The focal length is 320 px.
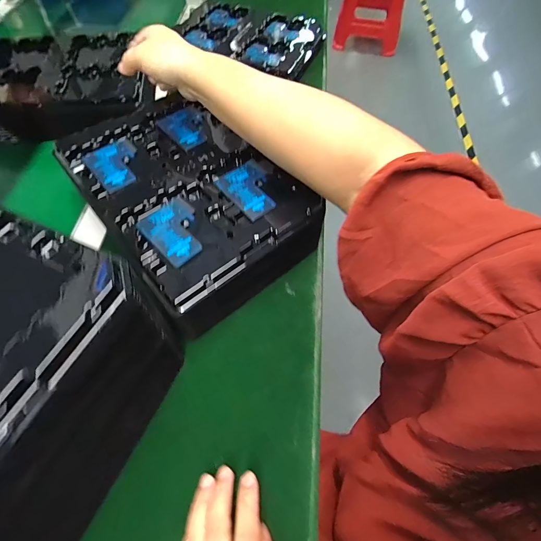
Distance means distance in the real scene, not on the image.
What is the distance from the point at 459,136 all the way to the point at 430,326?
2.078 meters

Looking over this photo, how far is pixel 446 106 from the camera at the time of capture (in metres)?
1.892

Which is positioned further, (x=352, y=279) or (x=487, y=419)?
(x=352, y=279)

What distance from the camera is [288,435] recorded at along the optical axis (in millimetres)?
321

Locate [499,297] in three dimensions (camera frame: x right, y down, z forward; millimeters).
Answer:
(129, 15, 182)

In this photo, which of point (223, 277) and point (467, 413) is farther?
point (223, 277)

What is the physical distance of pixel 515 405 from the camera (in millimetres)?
179

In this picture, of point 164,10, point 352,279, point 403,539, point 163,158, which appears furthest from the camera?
point 164,10

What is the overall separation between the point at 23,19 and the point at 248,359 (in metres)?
1.069

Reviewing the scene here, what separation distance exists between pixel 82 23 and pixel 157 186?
34.55 inches

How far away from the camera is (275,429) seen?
0.324 meters

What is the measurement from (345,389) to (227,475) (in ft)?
3.116

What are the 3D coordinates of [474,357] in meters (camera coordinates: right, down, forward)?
(0.133, 0.057, 0.211)

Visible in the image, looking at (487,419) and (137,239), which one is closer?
(487,419)

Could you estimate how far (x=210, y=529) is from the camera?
244 mm

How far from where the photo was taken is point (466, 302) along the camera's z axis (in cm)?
18.8

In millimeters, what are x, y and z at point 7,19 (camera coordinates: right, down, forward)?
(-651, -622, 800)

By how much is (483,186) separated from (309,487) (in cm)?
30.1

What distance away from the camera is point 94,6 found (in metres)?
0.888

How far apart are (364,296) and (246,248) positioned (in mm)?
124

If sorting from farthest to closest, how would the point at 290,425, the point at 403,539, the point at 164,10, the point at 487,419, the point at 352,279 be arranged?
the point at 164,10
the point at 290,425
the point at 352,279
the point at 403,539
the point at 487,419

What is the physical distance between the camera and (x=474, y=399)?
203 millimetres

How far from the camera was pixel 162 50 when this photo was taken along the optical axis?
335 mm
